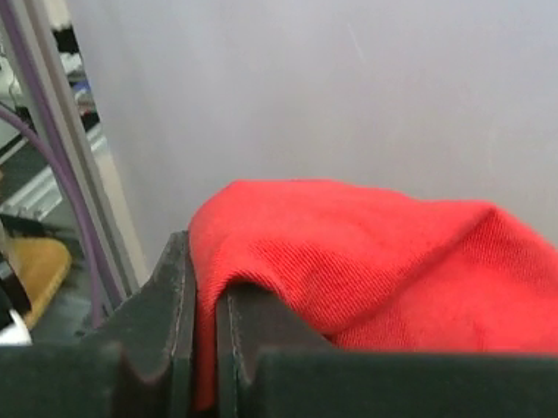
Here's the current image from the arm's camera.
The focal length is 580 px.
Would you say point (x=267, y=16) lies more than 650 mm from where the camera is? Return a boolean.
False
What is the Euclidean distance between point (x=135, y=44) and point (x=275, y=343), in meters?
0.438 m
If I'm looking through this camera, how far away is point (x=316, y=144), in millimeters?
472 mm
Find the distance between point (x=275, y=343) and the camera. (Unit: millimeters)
79 mm
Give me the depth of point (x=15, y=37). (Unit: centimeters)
45.5 cm
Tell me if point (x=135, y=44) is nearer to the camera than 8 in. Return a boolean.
False
